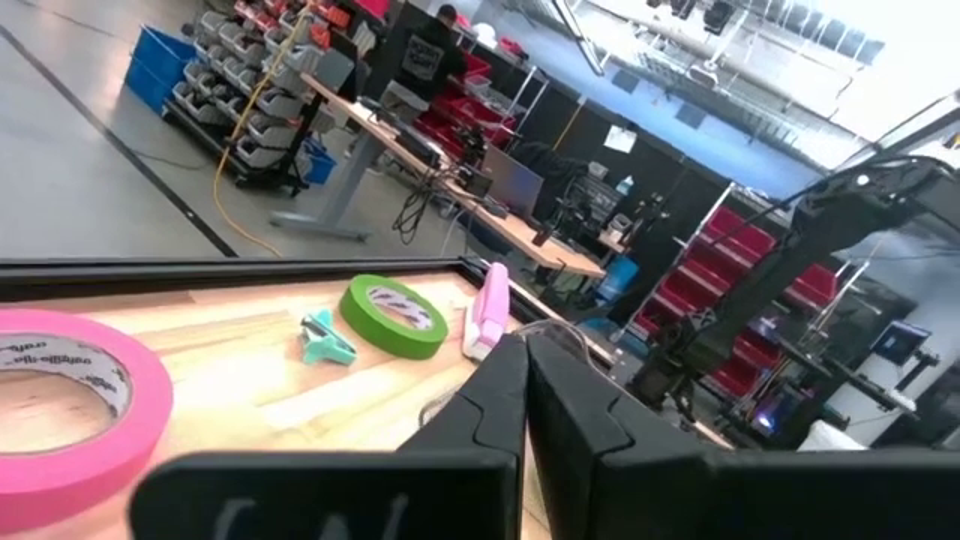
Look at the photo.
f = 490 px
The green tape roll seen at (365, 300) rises 0.026 m from the table.
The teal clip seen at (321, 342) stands 0.021 m high.
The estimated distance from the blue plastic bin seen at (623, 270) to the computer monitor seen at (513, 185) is 2.549 m.
